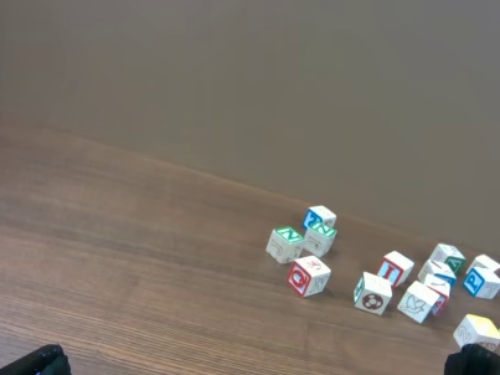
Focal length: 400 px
Question: sideways move needed to align with the pale wooden cube at (372, 289)? In centimeters, please. Round it. Format: JSON Positive means left.
Answer: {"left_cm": -11}

Question: How far forward must the end effector still travel before its fingertips draw level with the pale wooden cube at (372, 289)? In centimeters, please. Round it. Format: JSON
Answer: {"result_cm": 28}

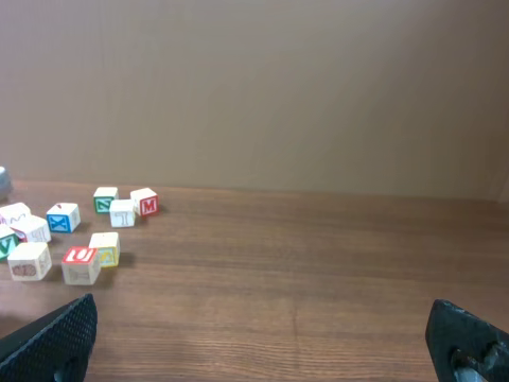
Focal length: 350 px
Question: sideways move needed to align with the pale wooden cube at (30, 263)? In centimeters, please. Round it. Format: JSON Use signs: + is left.
Answer: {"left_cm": 25}

Question: How far forward must the end effector still travel before its fingertips draw level with the pale wooden cube at (30, 263)? In centimeters, please. Round it. Format: JSON
Answer: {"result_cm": 23}

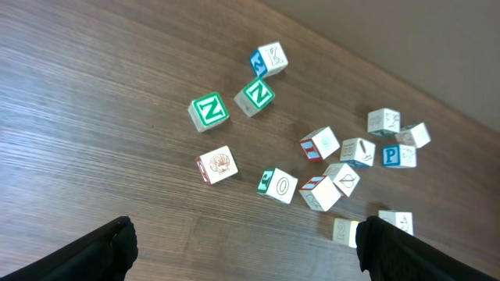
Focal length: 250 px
Question: sideways move needed to align with the green-lettered cube at (208, 113)? In centimeters, please. Round it. Format: JSON Positive means left.
Answer: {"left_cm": 4}

Question: How far forward must the end effector still travel before its fingertips draw level with the green-lettered cube at (208, 113)? In centimeters, please. Round it. Format: JSON
Answer: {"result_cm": 17}

